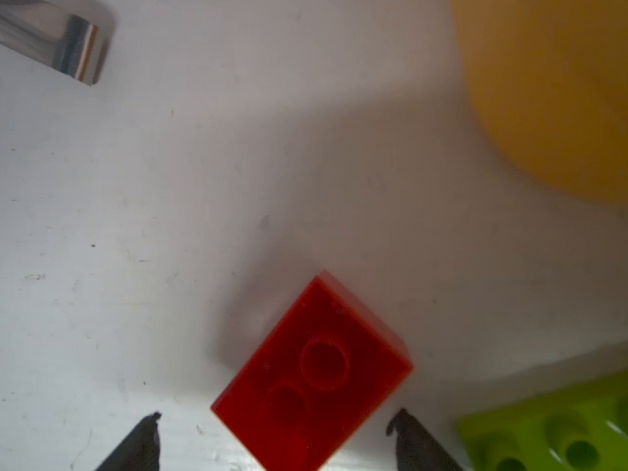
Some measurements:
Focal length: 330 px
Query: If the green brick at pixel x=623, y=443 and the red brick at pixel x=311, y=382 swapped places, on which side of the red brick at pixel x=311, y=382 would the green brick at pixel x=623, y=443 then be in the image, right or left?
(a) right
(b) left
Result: (b)
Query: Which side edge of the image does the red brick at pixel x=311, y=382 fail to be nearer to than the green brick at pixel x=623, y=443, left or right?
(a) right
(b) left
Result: (a)
